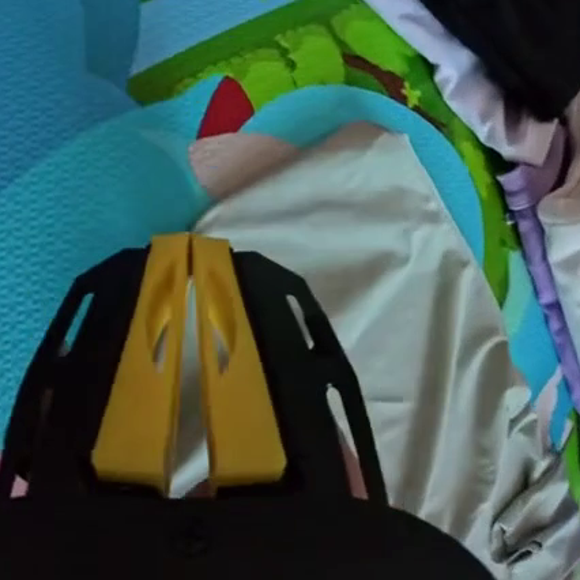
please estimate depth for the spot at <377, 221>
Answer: 23.1 centimeters
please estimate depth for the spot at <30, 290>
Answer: 16.2 centimeters
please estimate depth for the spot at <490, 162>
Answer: 30.6 centimeters
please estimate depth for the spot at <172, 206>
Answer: 19.5 centimeters
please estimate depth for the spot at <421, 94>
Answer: 27.8 centimeters
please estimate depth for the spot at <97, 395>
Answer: 6.6 centimeters
